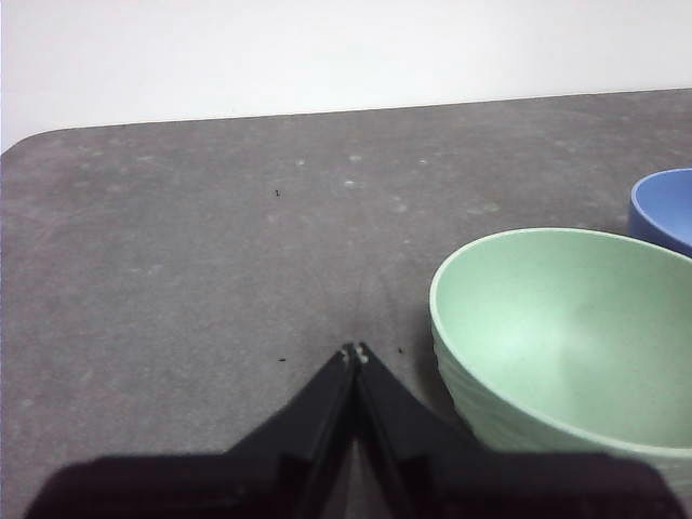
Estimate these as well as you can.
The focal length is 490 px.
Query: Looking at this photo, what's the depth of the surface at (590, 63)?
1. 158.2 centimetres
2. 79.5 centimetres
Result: 2
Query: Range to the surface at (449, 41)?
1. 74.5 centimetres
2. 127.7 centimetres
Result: 1
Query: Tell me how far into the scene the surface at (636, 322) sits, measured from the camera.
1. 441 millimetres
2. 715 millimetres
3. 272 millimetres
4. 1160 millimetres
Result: 3
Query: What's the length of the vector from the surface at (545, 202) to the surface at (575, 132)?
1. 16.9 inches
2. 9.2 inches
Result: 2
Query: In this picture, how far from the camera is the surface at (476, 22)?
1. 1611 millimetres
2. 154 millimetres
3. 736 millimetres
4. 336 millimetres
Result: 3
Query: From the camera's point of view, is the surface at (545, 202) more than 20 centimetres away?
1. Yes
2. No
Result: 1
